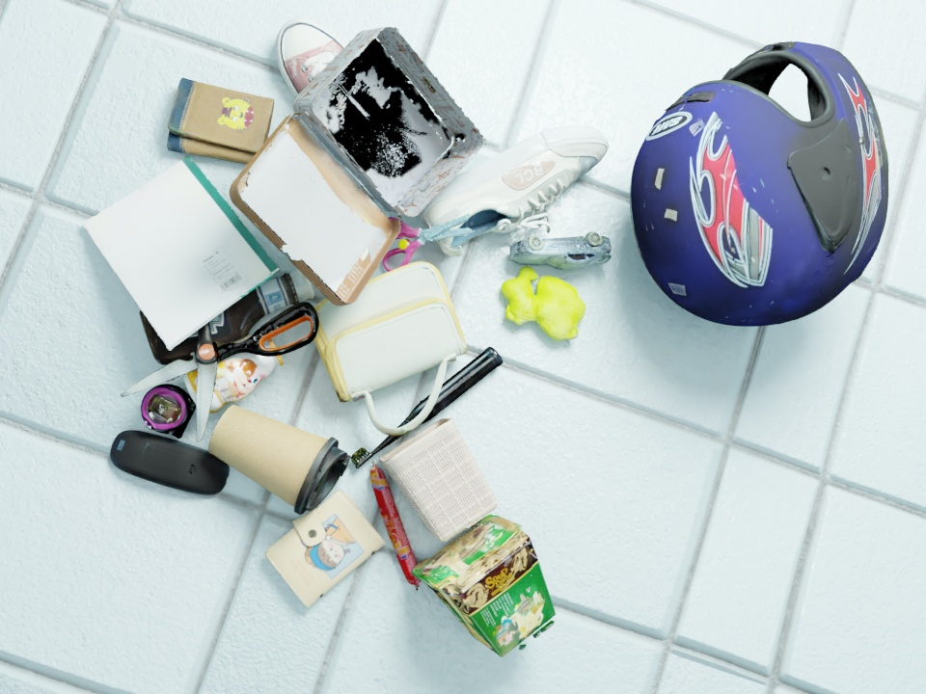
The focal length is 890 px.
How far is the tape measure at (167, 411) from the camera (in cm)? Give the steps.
Edge pixels: (143, 396), (190, 421)
Physical span ≈ 6.0 cm
Span in pixels = sqrt((190 - 143)^2 + (421 - 396)^2) = 53 px
Depth = focal length * physical span / span in pixels = 890 * 6.0 / 53 = 100.8 cm
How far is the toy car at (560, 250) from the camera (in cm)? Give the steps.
Edge pixels: (509, 255), (611, 248)
Physical span ≈ 12.2 cm
Span in pixels = sqrt((611 - 509)^2 + (255 - 248)^2) = 102 px
Depth = focal length * physical span / span in pixels = 890 * 12.2 / 102 = 106.5 cm
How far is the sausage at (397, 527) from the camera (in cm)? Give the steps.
Edge pixels: (372, 466), (416, 588)
Physical span ≈ 14.9 cm
Span in pixels = sqrt((416 - 372)^2 + (588 - 466)^2) = 130 px
Depth = focal length * physical span / span in pixels = 890 * 14.9 / 130 = 102.0 cm
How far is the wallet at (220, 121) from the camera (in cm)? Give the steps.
Edge pixels: (171, 112), (268, 135)
Physical span ≈ 11.9 cm
Span in pixels = sqrt((268 - 171)^2 + (135 - 112)^2) = 100 px
Depth = focal length * physical span / span in pixels = 890 * 11.9 / 100 = 105.9 cm
